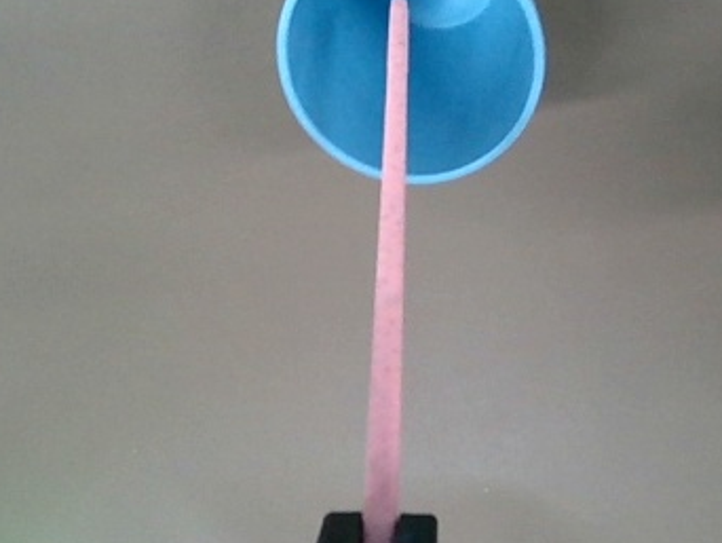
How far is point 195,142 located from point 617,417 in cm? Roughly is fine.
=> ~27 cm.
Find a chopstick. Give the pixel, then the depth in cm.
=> 387,286, 21 cm
